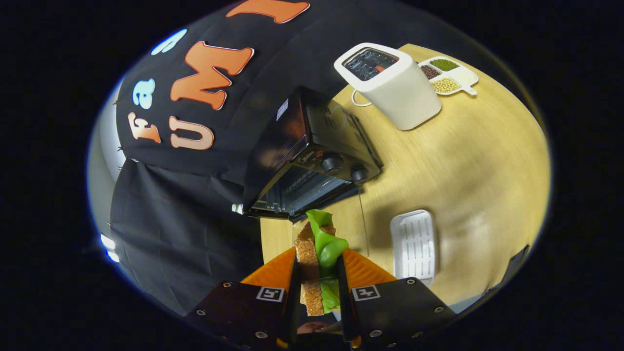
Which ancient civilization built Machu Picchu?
The Inca
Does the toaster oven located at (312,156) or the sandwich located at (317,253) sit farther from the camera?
The toaster oven.
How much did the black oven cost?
The photo can't show what the oven cost, so I can't tell.
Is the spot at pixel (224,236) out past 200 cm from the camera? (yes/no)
No.
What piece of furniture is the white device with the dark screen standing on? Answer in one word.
Table
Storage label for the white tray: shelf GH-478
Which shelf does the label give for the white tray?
Shelf GH-478
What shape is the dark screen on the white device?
The screen is roughly rectangular.
